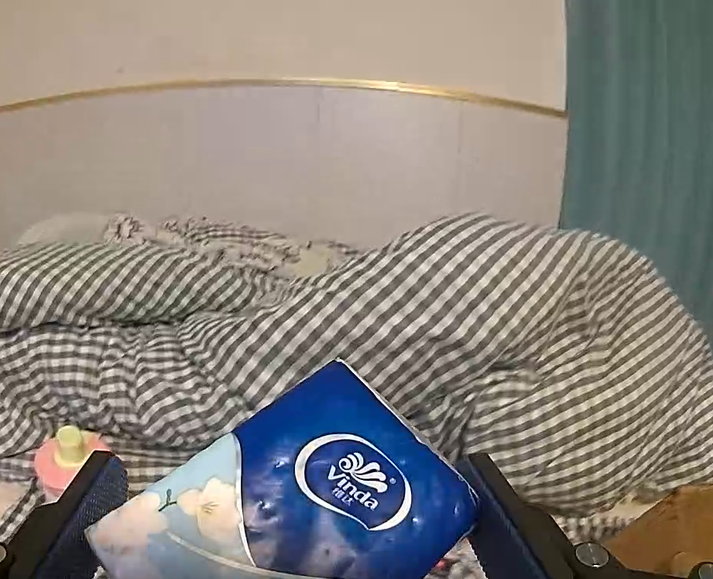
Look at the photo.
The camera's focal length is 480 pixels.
Measured from the camera, pixel (45,207) is 50.9in away.
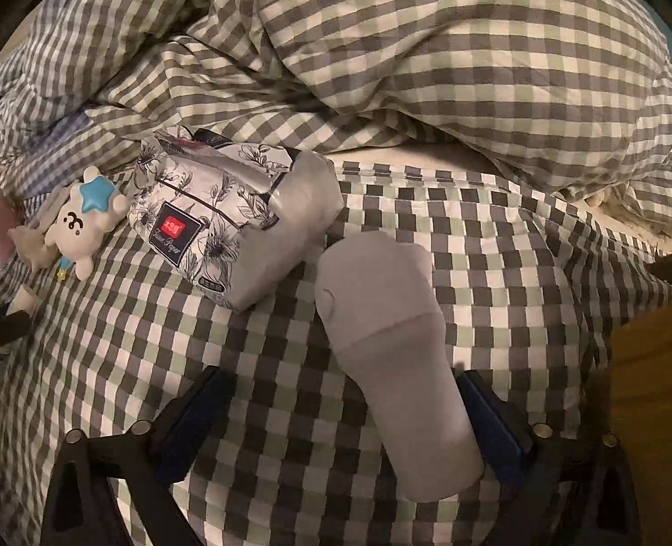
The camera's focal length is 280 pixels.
Measured from the camera, pixel (417,461) is 2.8in away.
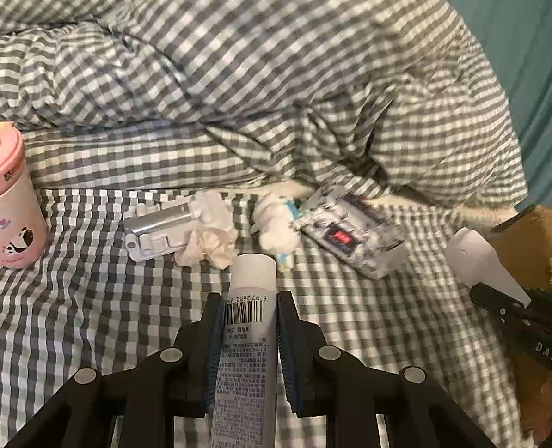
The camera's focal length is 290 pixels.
Measured from the camera, pixel (61,169) is 9.8in away.
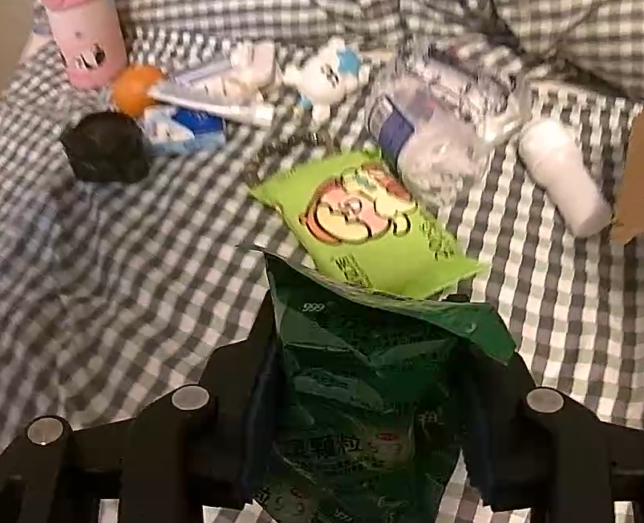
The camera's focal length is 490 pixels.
Measured from the camera, pixel (424,242) is 11.7in away.
